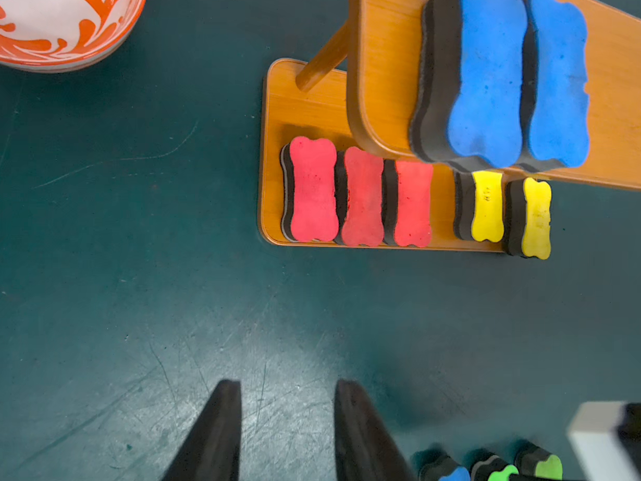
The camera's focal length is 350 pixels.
Q: Move the end effector until it points at the blue eraser at x=557, y=136 — how far in each direction, sideways and vertical? No need to be exact.
A: Correction is 11 centimeters to the right and 5 centimeters up.
Q: Would moving the gripper 32 centimeters in its pointing direction leave it still before the red eraser at x=310, y=223?
A: No.
Q: Does the red eraser at x=310, y=223 lie left or right of the jaws?
A: That's right.
Q: what depth is the blue eraser at x=557, y=136 at
No need to be exact.
A: The depth is 14 centimeters.
